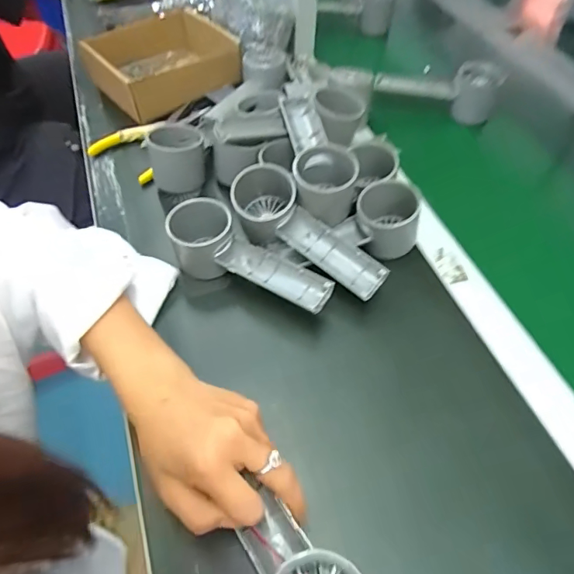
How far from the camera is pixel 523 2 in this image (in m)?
0.969

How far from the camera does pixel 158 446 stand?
0.253m

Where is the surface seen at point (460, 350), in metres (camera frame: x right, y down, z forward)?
(0.146, 0.054, 0.363)

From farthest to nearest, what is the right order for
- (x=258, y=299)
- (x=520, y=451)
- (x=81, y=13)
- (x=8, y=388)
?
1. (x=81, y=13)
2. (x=258, y=299)
3. (x=520, y=451)
4. (x=8, y=388)

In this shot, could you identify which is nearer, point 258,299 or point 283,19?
point 258,299

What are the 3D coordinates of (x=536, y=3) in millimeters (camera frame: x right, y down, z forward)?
(551, -624, 975)

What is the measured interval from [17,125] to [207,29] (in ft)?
1.179

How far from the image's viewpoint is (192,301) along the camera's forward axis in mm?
405

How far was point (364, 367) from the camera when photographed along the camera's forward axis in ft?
1.249

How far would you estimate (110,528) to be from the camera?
42.9 cm

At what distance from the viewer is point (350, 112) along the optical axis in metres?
0.465

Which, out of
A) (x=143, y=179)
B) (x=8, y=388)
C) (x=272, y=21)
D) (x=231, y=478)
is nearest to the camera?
(x=231, y=478)

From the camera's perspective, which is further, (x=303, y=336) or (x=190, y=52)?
(x=190, y=52)

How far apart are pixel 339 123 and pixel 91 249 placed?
0.932ft

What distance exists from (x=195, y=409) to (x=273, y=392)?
129 mm

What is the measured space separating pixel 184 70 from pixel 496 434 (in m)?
0.542

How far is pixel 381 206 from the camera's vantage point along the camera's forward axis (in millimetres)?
436

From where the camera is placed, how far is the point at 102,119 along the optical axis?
0.576 m

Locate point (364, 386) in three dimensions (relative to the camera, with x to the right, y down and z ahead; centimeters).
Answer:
(6.9, 8.8, 37.8)

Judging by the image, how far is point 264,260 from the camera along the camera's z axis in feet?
1.293

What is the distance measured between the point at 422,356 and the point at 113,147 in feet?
1.408

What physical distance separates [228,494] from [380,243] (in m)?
0.257

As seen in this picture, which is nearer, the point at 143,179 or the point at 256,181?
the point at 256,181
